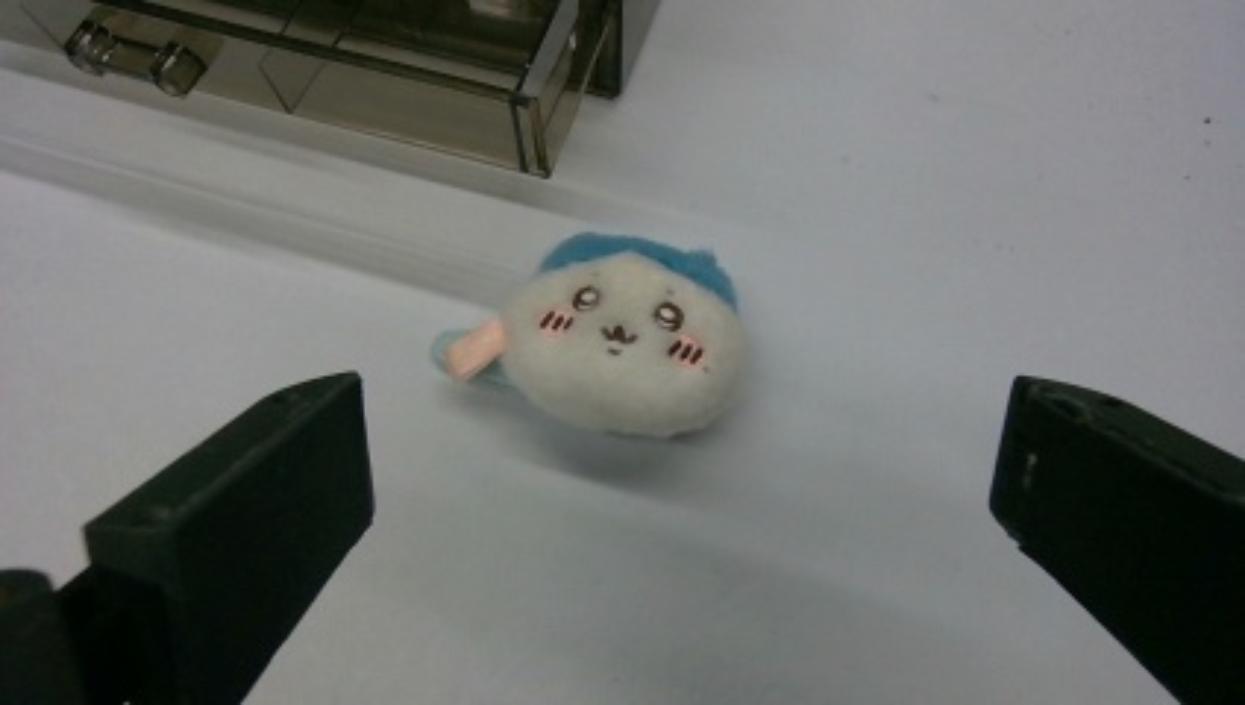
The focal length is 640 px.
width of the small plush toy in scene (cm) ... 6.2
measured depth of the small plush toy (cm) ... 15.2
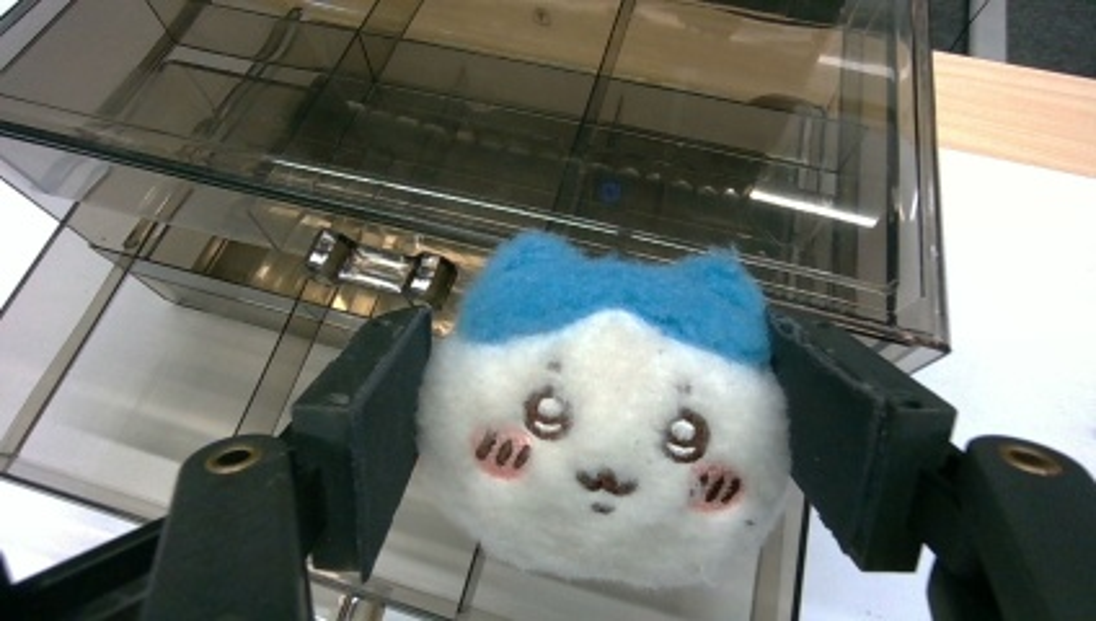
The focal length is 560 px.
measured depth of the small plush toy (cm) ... 6.8
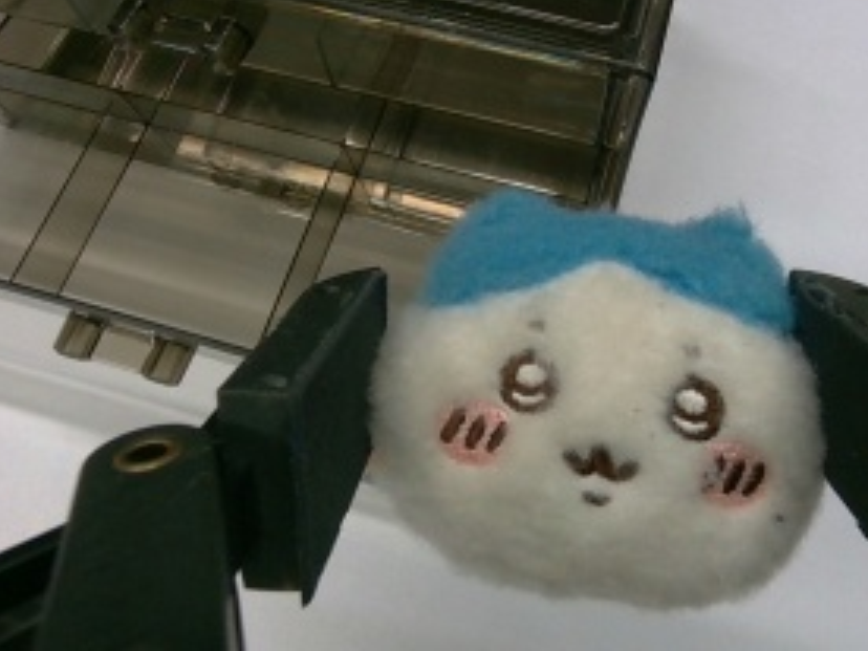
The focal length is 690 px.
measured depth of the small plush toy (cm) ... 6.8
